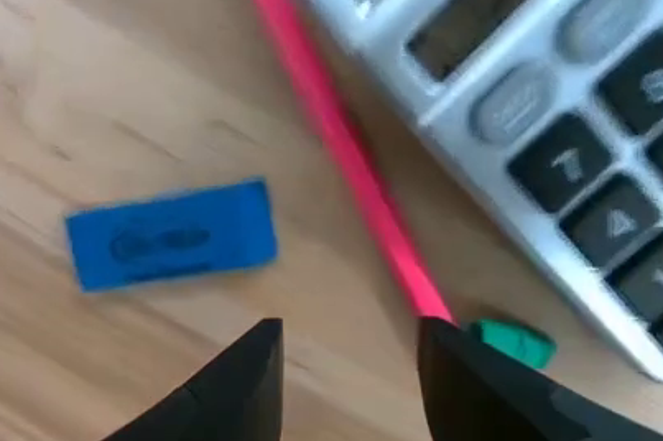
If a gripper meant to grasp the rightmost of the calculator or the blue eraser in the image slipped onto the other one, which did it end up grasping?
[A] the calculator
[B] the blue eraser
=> B
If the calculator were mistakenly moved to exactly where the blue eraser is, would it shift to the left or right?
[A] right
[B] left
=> B
